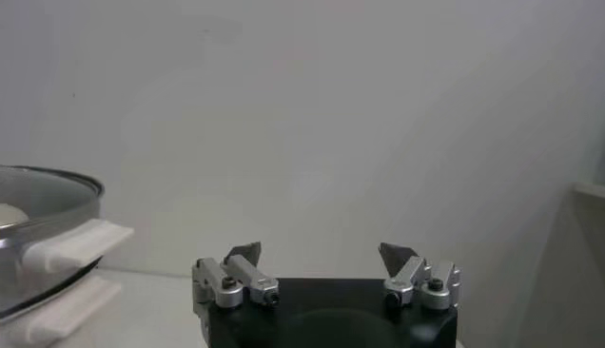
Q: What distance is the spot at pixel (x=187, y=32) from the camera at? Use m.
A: 0.551m
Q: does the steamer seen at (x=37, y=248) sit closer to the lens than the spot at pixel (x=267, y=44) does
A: Yep
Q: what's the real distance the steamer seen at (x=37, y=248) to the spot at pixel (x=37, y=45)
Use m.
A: 0.490m
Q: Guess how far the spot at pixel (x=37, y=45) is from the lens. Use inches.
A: 21.7in
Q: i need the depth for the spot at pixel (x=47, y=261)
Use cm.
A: 24.4cm
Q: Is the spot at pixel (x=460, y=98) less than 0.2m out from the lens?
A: Nope
